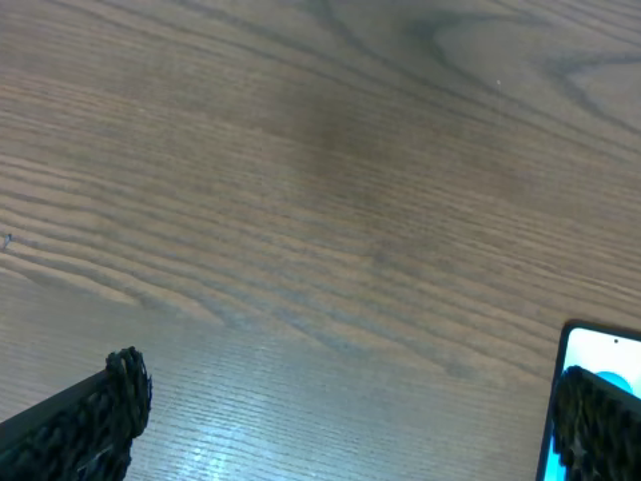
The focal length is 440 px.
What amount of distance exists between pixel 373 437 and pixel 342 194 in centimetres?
17.5

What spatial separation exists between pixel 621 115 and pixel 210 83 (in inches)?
12.77

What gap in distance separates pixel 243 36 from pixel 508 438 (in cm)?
35.7

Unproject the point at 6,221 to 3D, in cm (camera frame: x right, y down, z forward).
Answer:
(-21.9, -1.3, 31.6)

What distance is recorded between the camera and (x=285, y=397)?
306mm

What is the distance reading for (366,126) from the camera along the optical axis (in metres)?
0.327

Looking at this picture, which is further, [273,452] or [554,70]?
[554,70]

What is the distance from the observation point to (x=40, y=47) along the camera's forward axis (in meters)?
0.330

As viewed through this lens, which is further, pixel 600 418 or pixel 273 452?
pixel 273 452

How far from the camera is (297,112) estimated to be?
12.89 inches

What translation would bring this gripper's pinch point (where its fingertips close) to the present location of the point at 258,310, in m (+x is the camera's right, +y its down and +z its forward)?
(-0.049, 0.016, 0.217)

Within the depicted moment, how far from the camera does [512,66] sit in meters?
0.334

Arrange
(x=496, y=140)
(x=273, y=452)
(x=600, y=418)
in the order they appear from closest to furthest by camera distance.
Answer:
(x=600, y=418) → (x=273, y=452) → (x=496, y=140)

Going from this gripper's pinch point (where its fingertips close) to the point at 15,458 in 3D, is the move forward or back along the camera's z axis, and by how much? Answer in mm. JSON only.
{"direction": "back", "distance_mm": 28}

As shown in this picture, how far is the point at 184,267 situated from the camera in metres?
0.314

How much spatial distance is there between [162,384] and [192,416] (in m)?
0.031

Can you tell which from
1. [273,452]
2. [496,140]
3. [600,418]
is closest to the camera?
[600,418]

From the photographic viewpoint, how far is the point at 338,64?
0.332 metres

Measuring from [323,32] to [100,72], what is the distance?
0.552 ft

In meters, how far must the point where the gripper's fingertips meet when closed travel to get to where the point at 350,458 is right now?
0.239

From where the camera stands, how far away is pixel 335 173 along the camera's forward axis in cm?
32.3

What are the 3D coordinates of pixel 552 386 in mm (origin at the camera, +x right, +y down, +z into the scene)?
(171, 108, 307)

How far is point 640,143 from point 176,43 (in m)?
0.371

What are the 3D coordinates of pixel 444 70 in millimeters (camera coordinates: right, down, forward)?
(97, -133, 333)

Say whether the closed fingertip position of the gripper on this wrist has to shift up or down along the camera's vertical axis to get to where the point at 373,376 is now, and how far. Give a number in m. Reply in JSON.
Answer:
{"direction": "down", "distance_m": 0.063}

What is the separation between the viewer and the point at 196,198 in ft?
1.048

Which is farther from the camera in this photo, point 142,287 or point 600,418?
point 142,287
